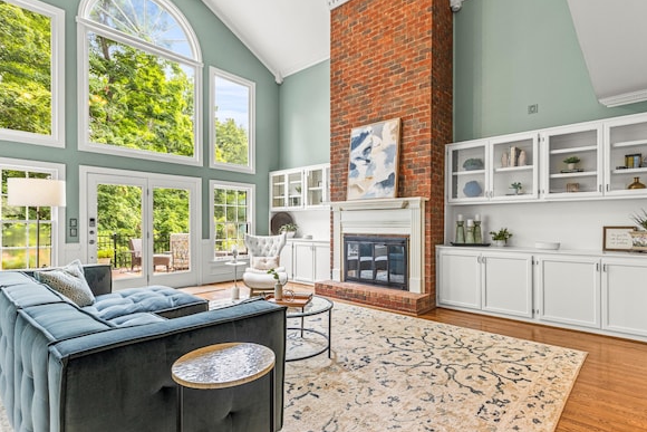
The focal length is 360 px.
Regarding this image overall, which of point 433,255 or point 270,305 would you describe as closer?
point 270,305

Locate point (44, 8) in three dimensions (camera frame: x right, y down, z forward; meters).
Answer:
(-3.69, -2.74, 4.88)

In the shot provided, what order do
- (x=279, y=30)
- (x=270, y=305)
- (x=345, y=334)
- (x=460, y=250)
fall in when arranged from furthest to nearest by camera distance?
1. (x=279, y=30)
2. (x=460, y=250)
3. (x=345, y=334)
4. (x=270, y=305)

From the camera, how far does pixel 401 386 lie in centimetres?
251

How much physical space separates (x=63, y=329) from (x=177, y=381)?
1.83 feet

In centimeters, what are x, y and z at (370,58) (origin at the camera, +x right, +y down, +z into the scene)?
(71, -235, 542)

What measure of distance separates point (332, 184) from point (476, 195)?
217 cm

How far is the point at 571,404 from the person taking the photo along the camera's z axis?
7.49 ft

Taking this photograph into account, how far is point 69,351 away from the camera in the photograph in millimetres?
1218

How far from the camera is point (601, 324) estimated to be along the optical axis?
3.65m

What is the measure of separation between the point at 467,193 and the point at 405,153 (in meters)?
1.00

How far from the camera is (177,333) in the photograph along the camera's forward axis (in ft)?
4.88

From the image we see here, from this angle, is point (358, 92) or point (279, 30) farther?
point (279, 30)

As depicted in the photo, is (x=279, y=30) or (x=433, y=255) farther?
(x=279, y=30)

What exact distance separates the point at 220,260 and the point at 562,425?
5.80m

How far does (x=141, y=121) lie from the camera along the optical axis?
5.99 m

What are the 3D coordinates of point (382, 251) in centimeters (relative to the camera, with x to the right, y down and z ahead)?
(85, 52, 523)

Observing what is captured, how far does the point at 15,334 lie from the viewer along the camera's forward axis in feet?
5.54

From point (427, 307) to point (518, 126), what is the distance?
8.57 ft

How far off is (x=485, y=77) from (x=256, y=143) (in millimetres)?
4409

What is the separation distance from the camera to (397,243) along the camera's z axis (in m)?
5.05

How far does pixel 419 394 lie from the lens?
94.3 inches

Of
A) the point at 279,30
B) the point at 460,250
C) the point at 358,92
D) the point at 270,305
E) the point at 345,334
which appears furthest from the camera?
the point at 279,30
